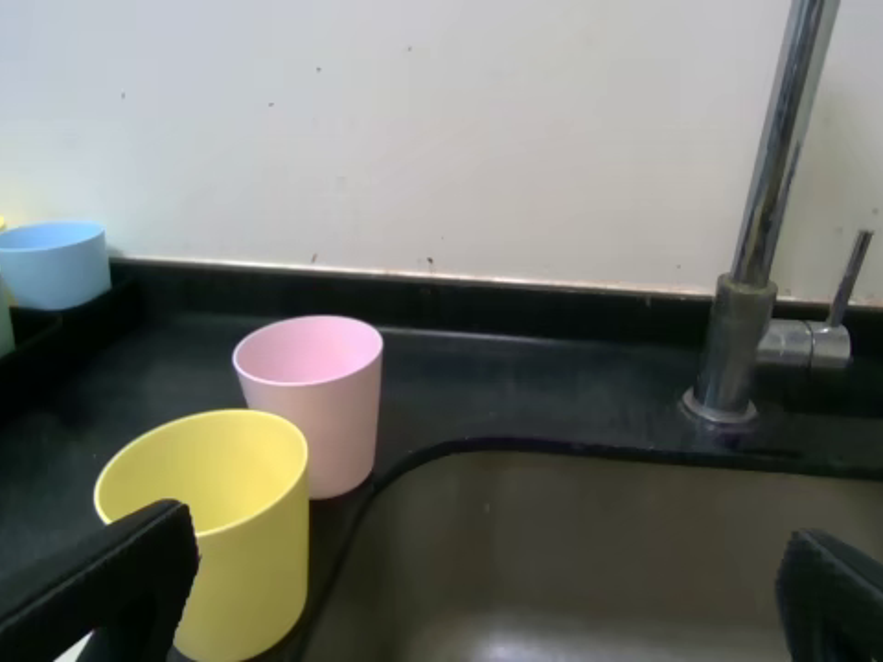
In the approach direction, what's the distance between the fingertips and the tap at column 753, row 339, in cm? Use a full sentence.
Counting only the direction the gripper points, the tap at column 753, row 339 is ahead of the jaw tips by 26.1 cm.

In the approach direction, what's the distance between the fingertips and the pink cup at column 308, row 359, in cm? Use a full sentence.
Counting only the direction the gripper points, the pink cup at column 308, row 359 is ahead of the jaw tips by 22.3 cm.

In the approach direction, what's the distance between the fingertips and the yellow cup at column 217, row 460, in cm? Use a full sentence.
Counting only the direction the gripper points, the yellow cup at column 217, row 460 is ahead of the jaw tips by 13.7 cm.

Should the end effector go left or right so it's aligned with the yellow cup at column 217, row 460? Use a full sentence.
To bring the tool in line with the yellow cup at column 217, row 460, nudge it left.

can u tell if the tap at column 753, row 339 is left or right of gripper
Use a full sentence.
In the photo, the tap at column 753, row 339 is found to the right of the gripper.

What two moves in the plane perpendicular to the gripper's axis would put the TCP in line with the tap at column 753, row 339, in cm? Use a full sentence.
The alignment correction needed for the tap at column 753, row 339 in the gripper's own frame is 16.0 cm to the right and 10.1 cm down.

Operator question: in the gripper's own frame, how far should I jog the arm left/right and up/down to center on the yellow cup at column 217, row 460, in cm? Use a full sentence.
The in-plane displacement from the gripper axis to the yellow cup at column 217, row 460 amounts to 12.2 cm to the left and 9.8 cm down.

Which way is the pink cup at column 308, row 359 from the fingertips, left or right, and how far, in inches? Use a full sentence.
Compared with the fingertips, the pink cup at column 308, row 359 sits off to the side by 4.2 in to the left.

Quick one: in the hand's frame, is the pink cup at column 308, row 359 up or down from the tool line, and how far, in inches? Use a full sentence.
The up/down move of the end effector in its own frame that lines it up with the pink cup at column 308, row 359 is 3.8 in down.

